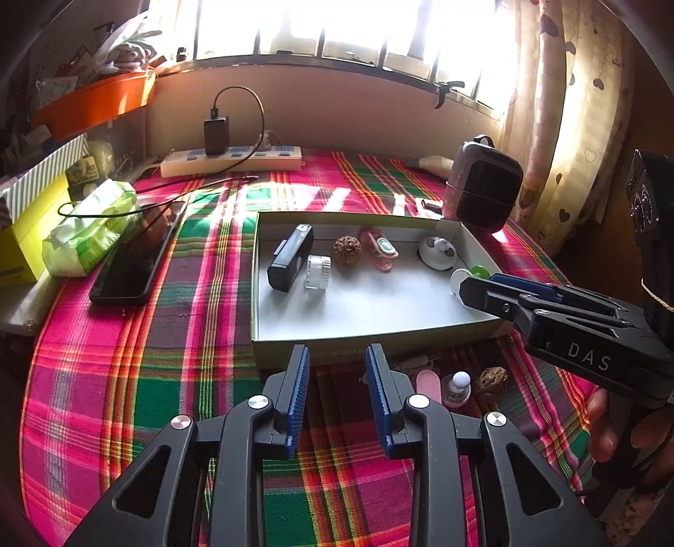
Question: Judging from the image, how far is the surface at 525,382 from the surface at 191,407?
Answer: 27.6 centimeters

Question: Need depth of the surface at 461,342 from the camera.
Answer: 19.6 centimeters

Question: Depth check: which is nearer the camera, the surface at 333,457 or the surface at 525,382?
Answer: the surface at 333,457

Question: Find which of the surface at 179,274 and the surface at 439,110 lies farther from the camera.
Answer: the surface at 439,110

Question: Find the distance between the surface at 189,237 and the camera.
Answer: 24.7 centimeters

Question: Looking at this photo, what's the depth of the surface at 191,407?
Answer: 13.6 centimeters

